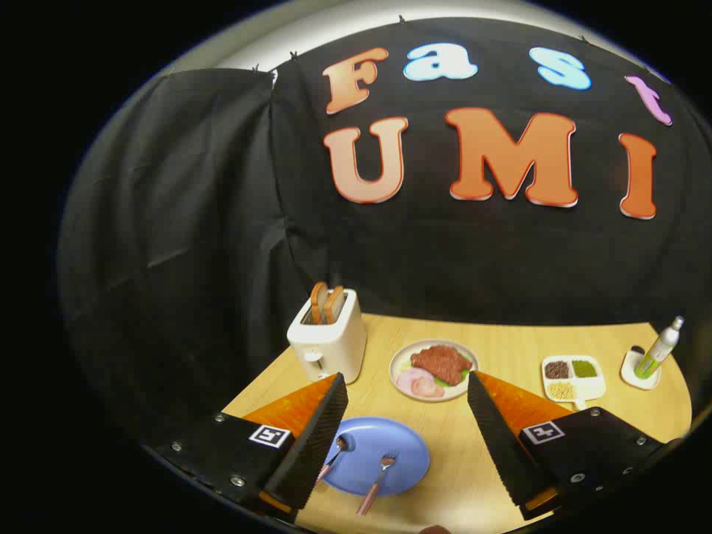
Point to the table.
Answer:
(466,459)

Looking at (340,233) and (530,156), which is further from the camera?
(340,233)

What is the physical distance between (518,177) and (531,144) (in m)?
0.120

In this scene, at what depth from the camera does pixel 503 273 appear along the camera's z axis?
613 mm

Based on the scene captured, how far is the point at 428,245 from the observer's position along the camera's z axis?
2.348 feet

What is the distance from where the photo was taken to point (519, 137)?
1.431ft

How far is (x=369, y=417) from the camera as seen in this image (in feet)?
1.221

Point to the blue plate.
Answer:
[401, 463]

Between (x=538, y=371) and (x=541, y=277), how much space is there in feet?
1.070

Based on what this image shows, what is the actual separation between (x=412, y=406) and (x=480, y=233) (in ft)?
1.770

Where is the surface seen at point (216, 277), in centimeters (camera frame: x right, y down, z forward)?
(-55.1, 3.6, 83.6)

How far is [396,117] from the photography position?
59.3cm

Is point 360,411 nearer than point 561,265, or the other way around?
point 360,411

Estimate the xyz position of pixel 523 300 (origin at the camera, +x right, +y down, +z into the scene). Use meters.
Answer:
(0.501, 0.114, 0.605)

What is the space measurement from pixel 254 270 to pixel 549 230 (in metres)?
1.061

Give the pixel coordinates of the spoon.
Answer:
(334,456)

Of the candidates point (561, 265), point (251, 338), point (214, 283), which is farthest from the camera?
point (251, 338)

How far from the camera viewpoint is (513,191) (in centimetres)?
51.2

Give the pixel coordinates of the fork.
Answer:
(376,482)

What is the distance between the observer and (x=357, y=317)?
0.578 metres

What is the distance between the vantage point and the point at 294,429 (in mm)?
80
